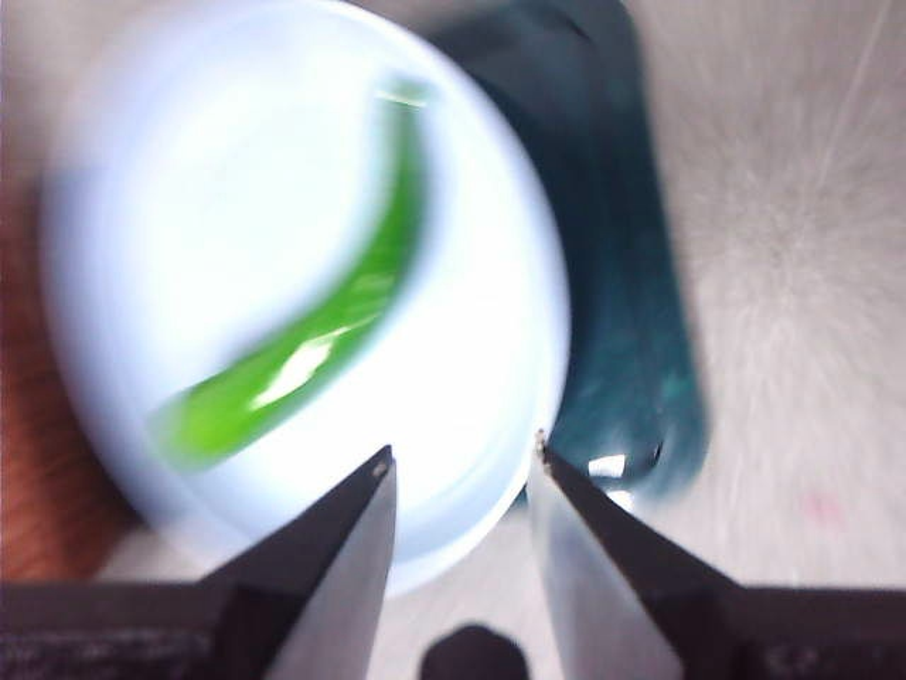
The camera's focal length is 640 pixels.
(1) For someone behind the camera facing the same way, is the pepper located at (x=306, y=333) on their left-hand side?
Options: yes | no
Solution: yes
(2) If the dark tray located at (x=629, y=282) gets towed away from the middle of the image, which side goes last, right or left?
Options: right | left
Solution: left
